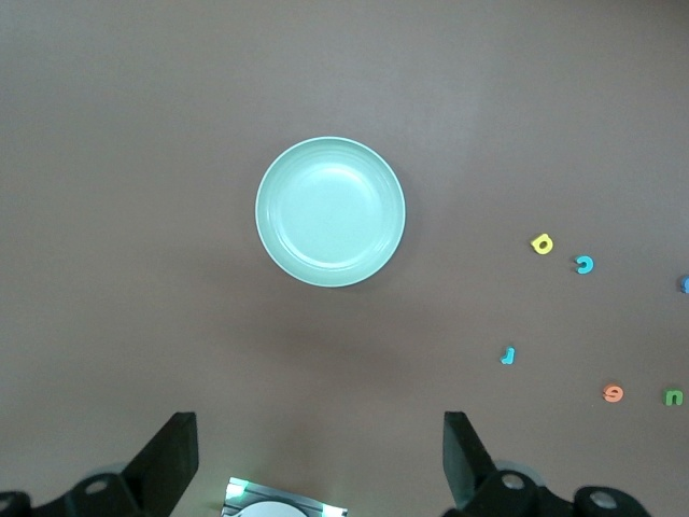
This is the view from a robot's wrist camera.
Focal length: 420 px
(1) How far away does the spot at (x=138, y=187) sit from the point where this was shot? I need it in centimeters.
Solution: 57.7
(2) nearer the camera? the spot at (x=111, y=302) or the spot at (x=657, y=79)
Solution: spot at (x=657, y=79)
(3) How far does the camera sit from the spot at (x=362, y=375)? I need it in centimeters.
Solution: 62.2
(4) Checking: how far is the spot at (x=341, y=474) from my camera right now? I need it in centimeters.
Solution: 65.8
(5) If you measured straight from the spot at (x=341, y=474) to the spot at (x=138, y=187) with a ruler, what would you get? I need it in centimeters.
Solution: 52.8
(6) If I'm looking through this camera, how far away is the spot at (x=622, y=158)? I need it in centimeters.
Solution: 54.9
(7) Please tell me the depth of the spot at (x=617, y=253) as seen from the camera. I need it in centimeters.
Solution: 57.4
